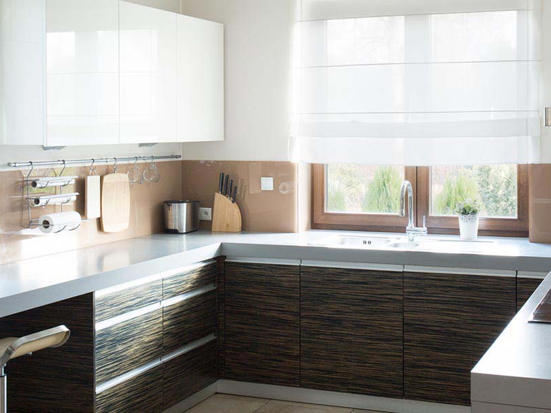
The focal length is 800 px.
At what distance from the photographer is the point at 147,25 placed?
429 cm

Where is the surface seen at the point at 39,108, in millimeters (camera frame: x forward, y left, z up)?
(3611, 1047, 436)

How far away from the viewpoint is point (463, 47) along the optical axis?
456cm

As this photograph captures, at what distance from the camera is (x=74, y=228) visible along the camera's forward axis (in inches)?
160

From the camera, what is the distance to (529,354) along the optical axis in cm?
212

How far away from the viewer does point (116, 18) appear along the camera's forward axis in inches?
159

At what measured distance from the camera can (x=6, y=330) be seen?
12.1 ft

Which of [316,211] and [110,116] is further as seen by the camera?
[316,211]

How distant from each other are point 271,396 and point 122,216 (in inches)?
52.6

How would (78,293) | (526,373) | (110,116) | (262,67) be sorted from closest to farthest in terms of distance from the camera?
(526,373) < (78,293) < (110,116) < (262,67)

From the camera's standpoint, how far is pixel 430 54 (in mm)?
4639

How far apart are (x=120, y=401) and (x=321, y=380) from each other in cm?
118

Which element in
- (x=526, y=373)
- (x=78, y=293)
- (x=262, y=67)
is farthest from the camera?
(x=262, y=67)

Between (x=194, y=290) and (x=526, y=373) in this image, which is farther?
(x=194, y=290)

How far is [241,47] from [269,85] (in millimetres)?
310

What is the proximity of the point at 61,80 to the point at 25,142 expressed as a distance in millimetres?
334

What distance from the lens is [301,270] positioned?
172 inches

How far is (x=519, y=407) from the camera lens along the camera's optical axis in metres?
1.93

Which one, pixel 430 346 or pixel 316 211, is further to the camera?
pixel 316 211

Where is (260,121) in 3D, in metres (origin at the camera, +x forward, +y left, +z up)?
(5.11, 0.09, 0.54)

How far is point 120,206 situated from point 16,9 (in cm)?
138

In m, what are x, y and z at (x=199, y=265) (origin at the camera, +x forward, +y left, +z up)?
(4.36, 0.41, -0.32)

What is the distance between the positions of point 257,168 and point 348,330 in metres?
1.34
